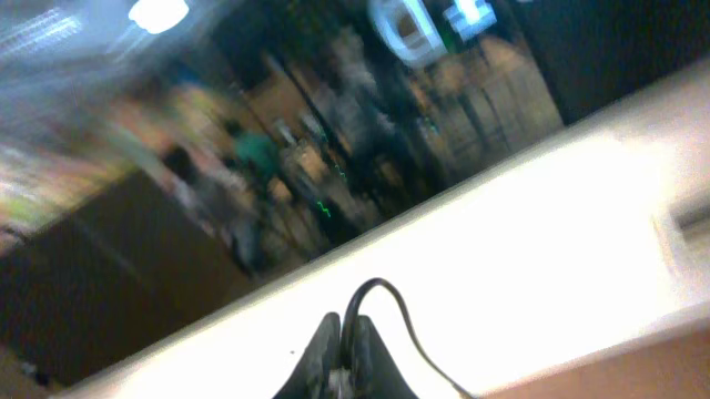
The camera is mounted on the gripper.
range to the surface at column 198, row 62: 2196 mm
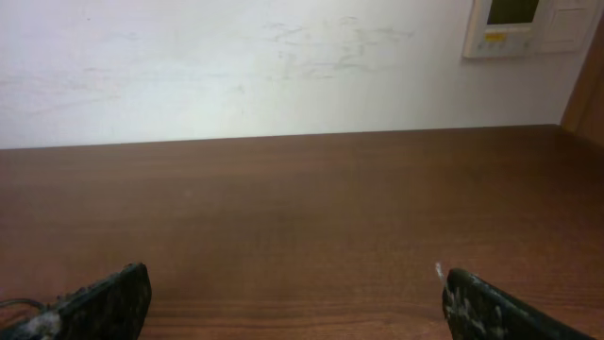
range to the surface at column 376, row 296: 287 mm
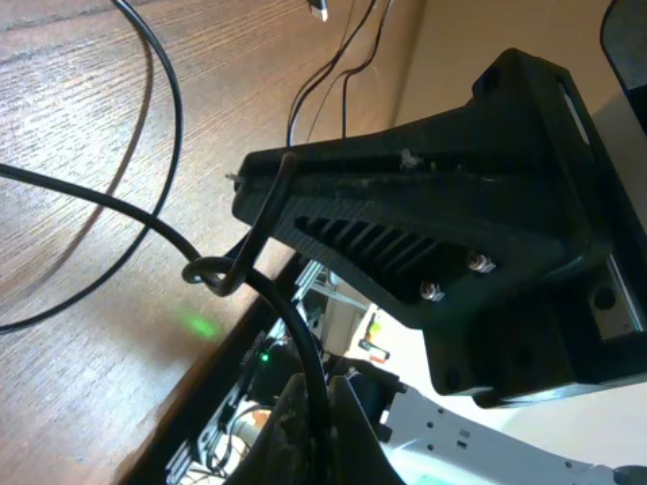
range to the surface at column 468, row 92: 714 mm
